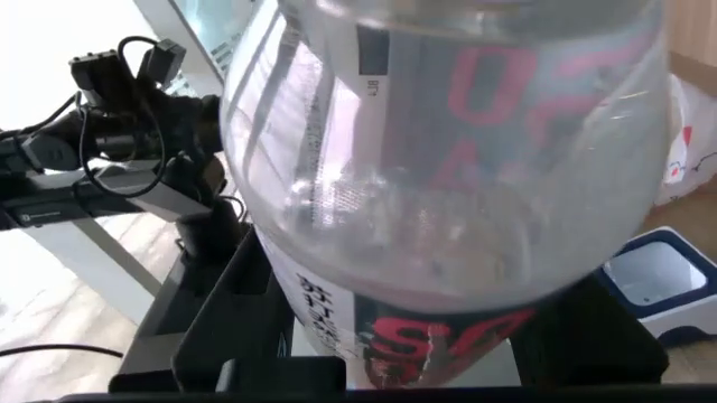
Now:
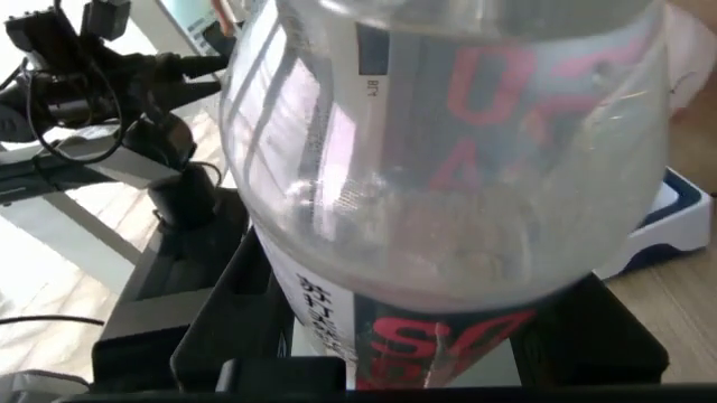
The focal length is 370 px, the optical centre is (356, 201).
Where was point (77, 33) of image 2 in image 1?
[134, 75]
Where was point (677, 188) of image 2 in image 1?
[705, 273]
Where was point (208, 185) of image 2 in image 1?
[234, 219]
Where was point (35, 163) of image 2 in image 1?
[74, 190]
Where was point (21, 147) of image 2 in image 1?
[62, 173]
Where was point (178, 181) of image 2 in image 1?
[208, 218]
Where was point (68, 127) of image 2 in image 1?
[111, 159]
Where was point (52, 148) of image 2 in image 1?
[92, 177]
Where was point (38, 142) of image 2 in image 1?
[82, 171]
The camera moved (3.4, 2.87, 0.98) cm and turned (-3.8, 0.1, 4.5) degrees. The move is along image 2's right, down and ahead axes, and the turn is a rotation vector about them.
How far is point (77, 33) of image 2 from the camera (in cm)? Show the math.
Match in image 1: (134, 75)
Lens distortion: small
With the camera's turn undone = (134, 75) rotated by (3.8, -0.1, -4.5) degrees = (117, 65)
Parallax in x = 117 - 77 = 40 px
Pixels from centre = 117 - 356 = -239 px
Depth = (focal length × move right - pixels from centre × move ahead) / parallax = (370 × 3.4 - (-239) × 0.98) / 40 = (1258 - (-234.22)) / 40 = 1492.22 / 40 = 37.3 cm
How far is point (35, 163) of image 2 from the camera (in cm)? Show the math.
Match in image 1: (74, 190)
Lens distortion: small
With the camera's turn undone = (74, 190) rotated by (3.8, -0.1, -4.5) degrees = (71, 188)
Parallax in x = 71 - 35 = 36 px
Pixels from centre = 71 - 356 = -285 px
Depth = (focal length × move right - pixels from centre × move ahead) / parallax = (370 × 3.4 - (-285) × 0.98) / 36 = (1258 - (-279.3)) / 36 = 1537.3 / 36 = 42.7 cm
